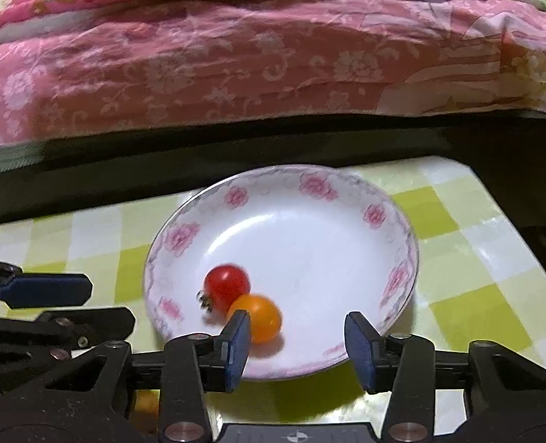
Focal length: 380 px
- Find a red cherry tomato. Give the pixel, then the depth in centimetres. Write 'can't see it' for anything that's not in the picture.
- column 227, row 286, 23.3 cm
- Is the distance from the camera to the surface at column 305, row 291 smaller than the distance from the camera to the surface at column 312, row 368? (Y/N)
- N
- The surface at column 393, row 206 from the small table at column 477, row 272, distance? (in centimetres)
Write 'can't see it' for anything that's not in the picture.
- 7.9 cm
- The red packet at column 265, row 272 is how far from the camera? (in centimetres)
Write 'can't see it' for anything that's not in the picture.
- can't see it
